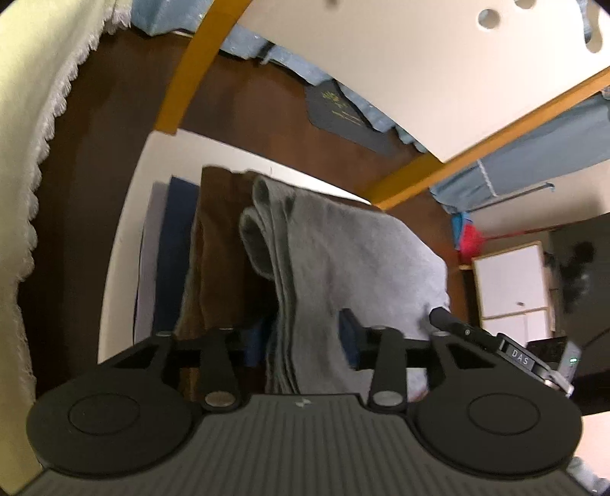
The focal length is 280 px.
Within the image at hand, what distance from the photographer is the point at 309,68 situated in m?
1.028

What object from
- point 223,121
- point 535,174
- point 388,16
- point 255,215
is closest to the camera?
point 255,215

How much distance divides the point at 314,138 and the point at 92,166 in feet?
2.777

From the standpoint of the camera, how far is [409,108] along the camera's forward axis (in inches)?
10.66

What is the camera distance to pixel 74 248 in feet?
1.550

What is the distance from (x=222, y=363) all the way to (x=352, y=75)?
262 millimetres

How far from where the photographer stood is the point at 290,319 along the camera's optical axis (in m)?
0.124

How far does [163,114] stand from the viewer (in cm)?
23.3

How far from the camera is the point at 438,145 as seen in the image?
32.9cm

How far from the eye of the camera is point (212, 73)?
0.861m

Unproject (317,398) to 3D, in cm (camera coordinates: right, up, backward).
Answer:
(0.3, -3.6, -6.1)

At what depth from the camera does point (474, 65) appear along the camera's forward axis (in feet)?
0.672

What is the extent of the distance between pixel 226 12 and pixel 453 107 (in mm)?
257

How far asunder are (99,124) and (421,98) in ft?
2.493

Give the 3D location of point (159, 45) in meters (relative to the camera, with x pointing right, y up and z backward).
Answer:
(-0.523, 0.727, -0.720)

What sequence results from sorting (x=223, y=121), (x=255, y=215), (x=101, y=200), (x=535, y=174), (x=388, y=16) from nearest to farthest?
(x=255, y=215), (x=388, y=16), (x=101, y=200), (x=223, y=121), (x=535, y=174)

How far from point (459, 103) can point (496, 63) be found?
73 millimetres

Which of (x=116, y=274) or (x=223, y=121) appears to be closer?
(x=116, y=274)

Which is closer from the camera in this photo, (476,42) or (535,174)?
(476,42)

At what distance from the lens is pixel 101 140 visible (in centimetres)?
55.8

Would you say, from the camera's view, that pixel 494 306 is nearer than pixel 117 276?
No

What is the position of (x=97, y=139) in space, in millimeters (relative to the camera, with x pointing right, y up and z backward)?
(-539, 282, -549)

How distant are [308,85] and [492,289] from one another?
5.346 ft
